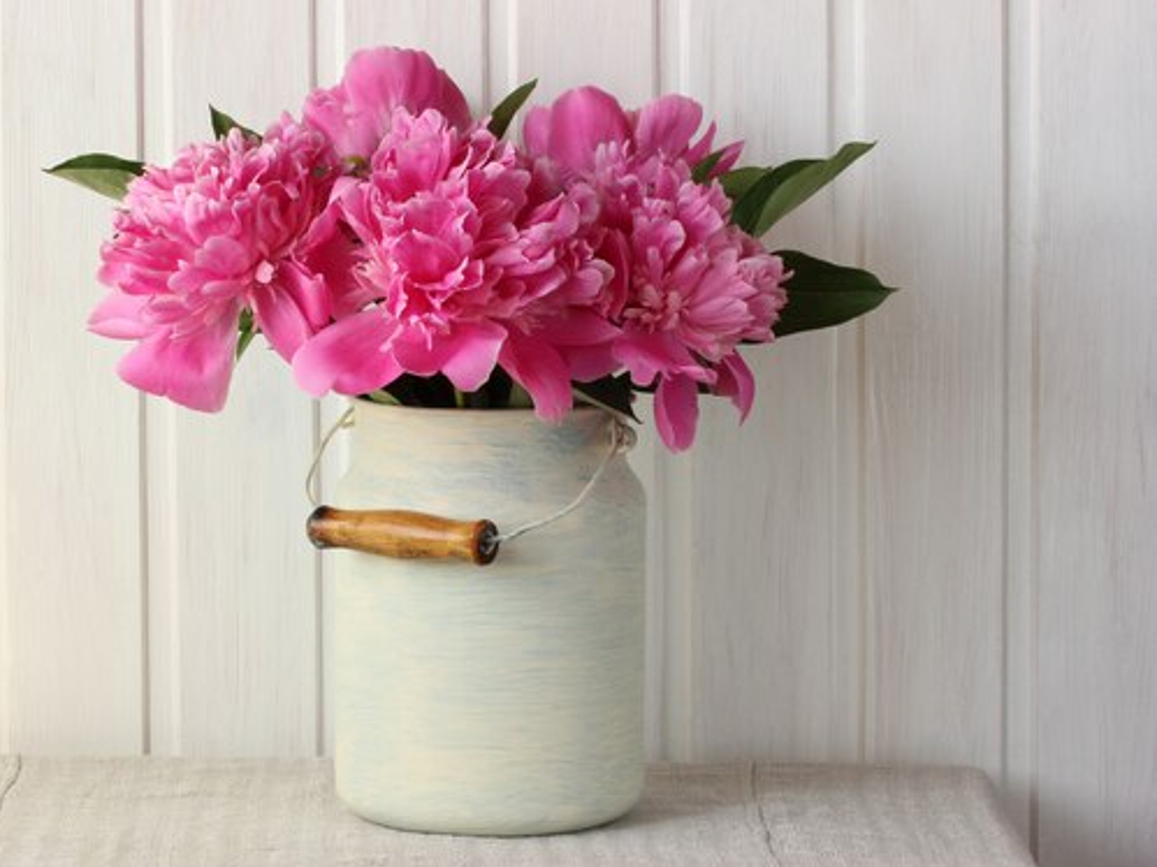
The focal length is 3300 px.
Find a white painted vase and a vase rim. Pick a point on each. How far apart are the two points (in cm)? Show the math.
White painted vase: pixel (495, 631), depth ≈ 179.0 cm
Vase rim: pixel (476, 413), depth ≈ 178.0 cm
Difference across the image ≈ 11.8 cm
Depth difference = 179.0 - 178.0 = 1.0 cm
Total distance = √(difference across the image² + depth difference²) = √(11.8² + 1.0²) = 11.8 cm
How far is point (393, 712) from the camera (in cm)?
181.7
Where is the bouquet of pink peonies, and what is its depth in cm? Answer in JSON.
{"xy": [462, 251], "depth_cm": 167.0}
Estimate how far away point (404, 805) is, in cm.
181.7
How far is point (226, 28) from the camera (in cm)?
194.3
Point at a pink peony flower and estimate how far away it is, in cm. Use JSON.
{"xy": [664, 251], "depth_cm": 171.3}
